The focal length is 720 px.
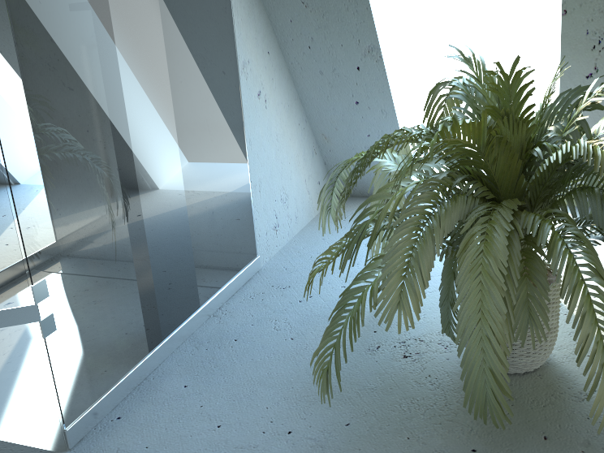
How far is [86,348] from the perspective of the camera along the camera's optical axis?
1885mm

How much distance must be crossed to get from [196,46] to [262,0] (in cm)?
57

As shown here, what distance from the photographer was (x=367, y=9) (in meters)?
2.72

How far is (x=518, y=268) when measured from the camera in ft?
5.50

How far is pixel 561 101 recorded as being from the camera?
190 cm

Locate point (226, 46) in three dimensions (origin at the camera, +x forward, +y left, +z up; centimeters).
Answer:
(255, 27, 63)

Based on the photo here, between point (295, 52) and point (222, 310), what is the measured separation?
1132 millimetres

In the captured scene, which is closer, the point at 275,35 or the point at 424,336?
the point at 424,336

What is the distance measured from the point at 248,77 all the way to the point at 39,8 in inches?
44.7

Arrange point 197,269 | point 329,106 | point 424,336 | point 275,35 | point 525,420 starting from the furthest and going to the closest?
point 329,106
point 275,35
point 197,269
point 424,336
point 525,420

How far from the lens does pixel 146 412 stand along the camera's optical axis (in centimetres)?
198

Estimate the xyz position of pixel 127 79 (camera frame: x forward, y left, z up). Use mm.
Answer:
(2008, 484, 407)

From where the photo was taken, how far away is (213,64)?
2.47 m

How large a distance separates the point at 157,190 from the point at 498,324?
1.10m

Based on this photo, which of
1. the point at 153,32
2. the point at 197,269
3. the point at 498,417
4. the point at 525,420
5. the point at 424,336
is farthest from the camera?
the point at 197,269

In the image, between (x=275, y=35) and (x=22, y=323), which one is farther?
(x=275, y=35)

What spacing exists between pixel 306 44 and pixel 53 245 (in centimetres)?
156

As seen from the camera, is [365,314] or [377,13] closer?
[365,314]

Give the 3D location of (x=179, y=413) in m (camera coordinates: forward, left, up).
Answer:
(1.96, 0.34, -0.52)

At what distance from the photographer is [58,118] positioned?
1.75m

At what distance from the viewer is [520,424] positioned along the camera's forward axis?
1809 mm

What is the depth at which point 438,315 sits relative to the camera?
2.41 m

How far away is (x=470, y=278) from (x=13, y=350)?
110 centimetres
